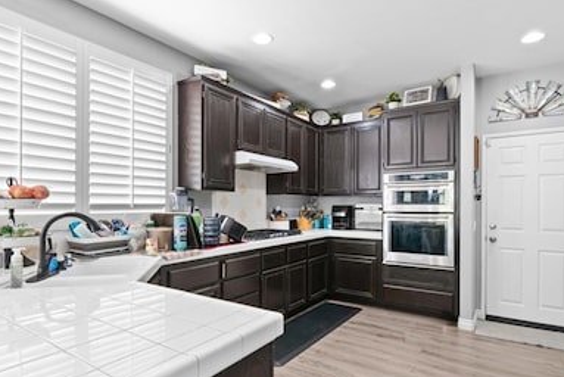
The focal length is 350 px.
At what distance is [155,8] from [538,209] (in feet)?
13.2

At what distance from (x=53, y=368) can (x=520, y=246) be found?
4.27 metres

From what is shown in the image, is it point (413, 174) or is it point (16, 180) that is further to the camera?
point (413, 174)

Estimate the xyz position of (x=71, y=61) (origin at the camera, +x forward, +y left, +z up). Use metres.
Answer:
(2.43, 1.49, 0.89)

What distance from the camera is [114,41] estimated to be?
8.88 ft

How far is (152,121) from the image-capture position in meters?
3.00

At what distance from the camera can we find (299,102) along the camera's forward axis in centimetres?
497

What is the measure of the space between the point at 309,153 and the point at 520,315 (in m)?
2.96

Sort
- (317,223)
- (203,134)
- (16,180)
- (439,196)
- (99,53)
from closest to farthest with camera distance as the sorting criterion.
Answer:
1. (16,180)
2. (99,53)
3. (203,134)
4. (439,196)
5. (317,223)

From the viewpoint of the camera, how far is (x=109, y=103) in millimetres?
2670

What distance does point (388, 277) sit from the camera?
399cm

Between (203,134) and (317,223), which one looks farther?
(317,223)

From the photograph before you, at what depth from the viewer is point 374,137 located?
4438mm

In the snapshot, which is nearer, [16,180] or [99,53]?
[16,180]

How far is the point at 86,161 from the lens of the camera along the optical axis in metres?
2.52

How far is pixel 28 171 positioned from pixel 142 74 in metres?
1.21

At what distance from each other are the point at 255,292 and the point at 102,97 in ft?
6.77

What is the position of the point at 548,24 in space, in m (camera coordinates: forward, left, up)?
(2.79, -2.08, 1.28)

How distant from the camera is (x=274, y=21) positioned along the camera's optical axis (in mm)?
2756

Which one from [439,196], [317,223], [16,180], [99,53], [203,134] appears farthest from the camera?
[317,223]

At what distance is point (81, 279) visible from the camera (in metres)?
1.56

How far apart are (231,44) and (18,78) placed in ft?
5.46

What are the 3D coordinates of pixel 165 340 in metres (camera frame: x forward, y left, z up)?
(0.85, 0.29, -0.38)
